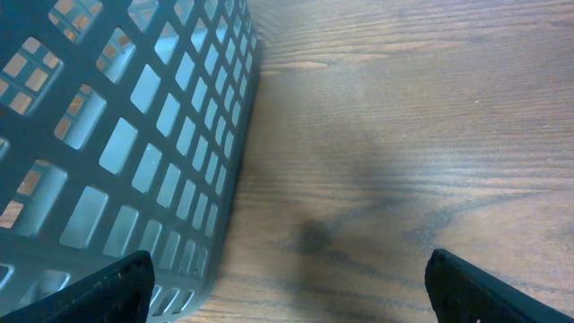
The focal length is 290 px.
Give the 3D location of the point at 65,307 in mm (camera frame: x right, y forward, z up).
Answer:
(-47, 61, -31)

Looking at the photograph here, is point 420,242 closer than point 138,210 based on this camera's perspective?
No

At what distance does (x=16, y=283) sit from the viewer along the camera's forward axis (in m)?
0.090

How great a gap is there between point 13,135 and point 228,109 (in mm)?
172

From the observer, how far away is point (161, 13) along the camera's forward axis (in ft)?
0.522

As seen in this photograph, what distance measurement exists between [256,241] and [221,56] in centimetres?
16.3

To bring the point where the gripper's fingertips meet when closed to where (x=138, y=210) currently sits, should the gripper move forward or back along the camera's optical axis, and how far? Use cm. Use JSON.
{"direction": "forward", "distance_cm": 4.9}

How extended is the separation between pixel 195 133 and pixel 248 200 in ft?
0.362

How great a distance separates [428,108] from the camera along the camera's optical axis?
0.953ft

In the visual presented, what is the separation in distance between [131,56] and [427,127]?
253 mm

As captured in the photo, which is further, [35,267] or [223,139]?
[223,139]

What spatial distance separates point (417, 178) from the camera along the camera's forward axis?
25.8 centimetres

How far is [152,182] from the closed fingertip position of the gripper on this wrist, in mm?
95

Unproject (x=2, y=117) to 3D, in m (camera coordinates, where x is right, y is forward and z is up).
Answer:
(-0.086, 0.087, 0.013)

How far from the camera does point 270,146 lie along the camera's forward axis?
312 mm

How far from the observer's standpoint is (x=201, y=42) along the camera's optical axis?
0.205m

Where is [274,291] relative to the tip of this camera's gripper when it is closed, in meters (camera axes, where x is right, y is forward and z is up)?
(-0.011, 0.146, -0.073)

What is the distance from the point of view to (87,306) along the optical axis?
0.067 metres

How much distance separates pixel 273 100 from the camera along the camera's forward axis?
0.342 metres

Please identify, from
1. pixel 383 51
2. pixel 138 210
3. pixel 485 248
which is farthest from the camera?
pixel 383 51

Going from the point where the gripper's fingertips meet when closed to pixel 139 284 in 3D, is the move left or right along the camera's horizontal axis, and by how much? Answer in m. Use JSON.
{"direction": "left", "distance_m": 0.045}

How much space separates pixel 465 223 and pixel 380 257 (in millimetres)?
73

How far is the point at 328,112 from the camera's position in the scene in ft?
1.036

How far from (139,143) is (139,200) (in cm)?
2.9

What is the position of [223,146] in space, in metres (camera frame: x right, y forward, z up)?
(-0.055, 0.248, 0.013)

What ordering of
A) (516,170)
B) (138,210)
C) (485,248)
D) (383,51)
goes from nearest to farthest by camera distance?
(138,210) < (485,248) < (516,170) < (383,51)

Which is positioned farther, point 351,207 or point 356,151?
point 356,151
